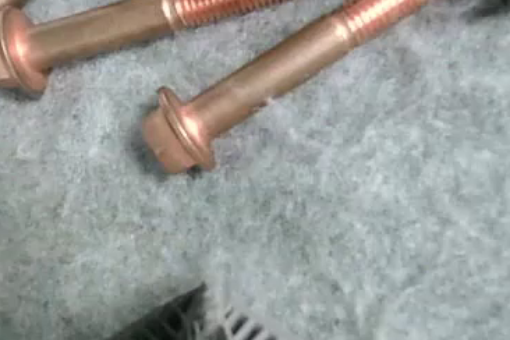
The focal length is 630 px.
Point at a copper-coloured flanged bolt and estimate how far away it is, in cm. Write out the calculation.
Pixel: (180, 130)
Edge pixels: (151, 147), (429, 1)
Size in pixels = √((429 − 151)² + (147 − 1)²) = 314 px
Physical size ≈ 6.2 cm
Distance = focal length × physical size / size in pixels = 630 × 6.2 / 314 = 12.4 cm
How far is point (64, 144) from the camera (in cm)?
14.4
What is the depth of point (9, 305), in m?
0.147
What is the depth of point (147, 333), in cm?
11.2
